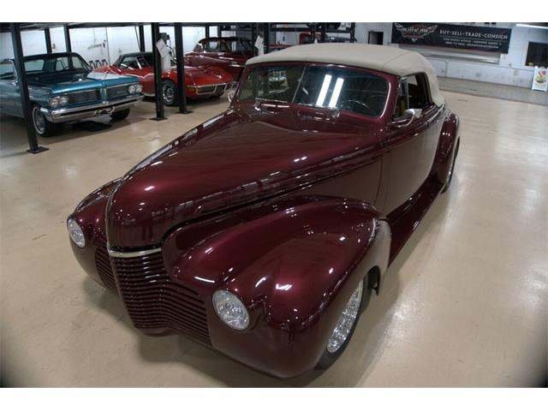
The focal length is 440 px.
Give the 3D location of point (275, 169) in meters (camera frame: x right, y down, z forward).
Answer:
(0.01, -0.21, 2.52)

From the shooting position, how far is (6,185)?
5.21m

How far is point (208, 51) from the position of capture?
1216 cm

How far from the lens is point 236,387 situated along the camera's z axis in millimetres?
2375

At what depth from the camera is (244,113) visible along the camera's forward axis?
340 centimetres

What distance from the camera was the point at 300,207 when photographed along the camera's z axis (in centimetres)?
253

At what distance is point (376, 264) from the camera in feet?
8.09

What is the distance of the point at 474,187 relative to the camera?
530 cm

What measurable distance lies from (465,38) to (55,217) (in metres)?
15.5

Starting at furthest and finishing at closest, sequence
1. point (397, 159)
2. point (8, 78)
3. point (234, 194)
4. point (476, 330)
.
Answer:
point (8, 78)
point (397, 159)
point (476, 330)
point (234, 194)

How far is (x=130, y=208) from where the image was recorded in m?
2.20

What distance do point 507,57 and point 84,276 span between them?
15.5 metres

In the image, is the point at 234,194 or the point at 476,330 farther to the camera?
the point at 476,330

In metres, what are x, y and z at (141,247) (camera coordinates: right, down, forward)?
(-0.67, 0.21, 2.23)

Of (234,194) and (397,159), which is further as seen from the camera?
(397,159)

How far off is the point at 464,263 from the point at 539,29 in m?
13.6

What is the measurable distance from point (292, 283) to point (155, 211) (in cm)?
77

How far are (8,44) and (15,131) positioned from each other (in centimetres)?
633

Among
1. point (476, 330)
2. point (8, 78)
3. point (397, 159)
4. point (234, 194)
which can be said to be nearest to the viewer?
point (234, 194)

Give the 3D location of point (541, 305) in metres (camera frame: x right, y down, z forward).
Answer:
(1.91, 0.71, 3.13)

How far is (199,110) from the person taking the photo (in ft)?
31.8

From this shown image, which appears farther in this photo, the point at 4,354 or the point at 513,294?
the point at 513,294

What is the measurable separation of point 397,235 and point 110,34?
14.4 metres
